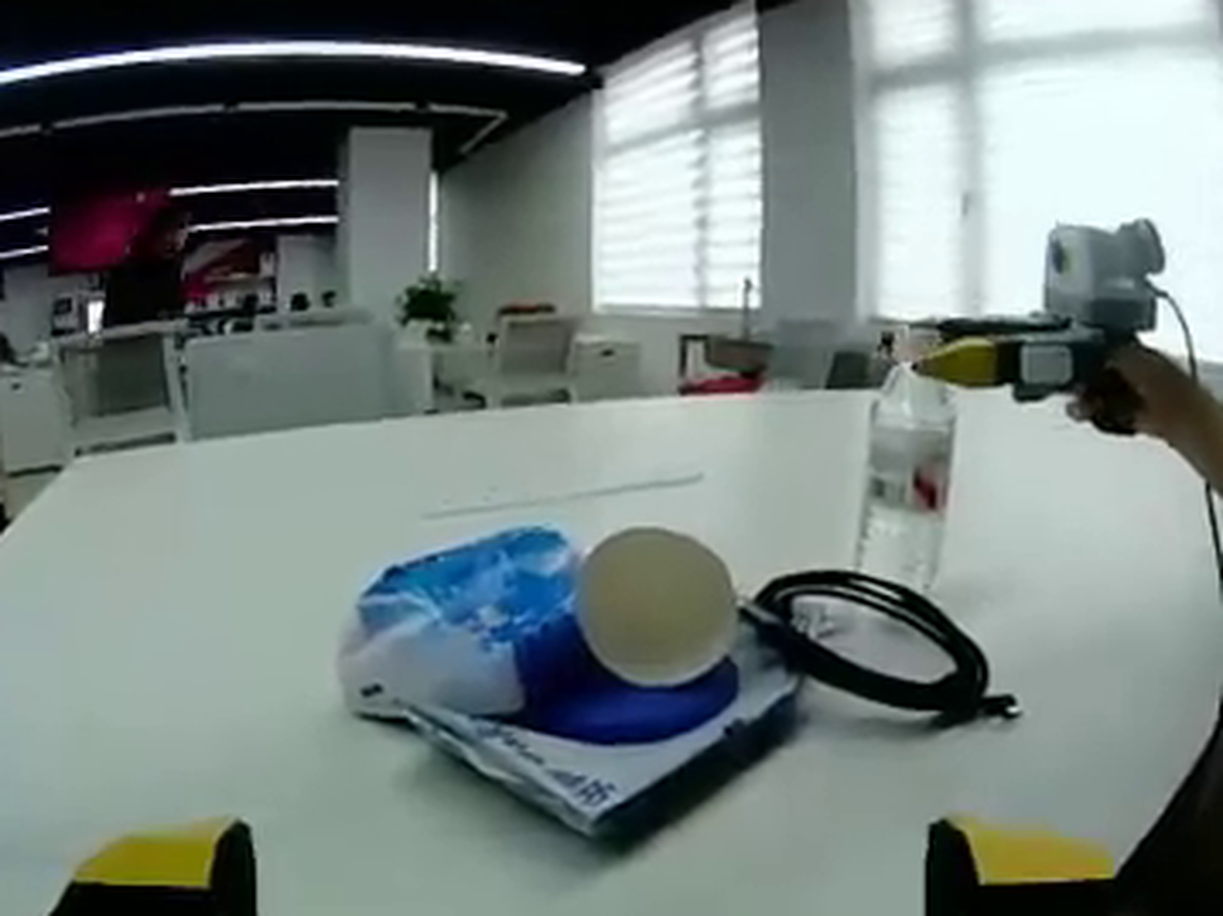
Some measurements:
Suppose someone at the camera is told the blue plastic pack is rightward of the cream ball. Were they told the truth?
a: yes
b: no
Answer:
b
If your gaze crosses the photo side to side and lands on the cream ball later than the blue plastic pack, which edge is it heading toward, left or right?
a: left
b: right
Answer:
b
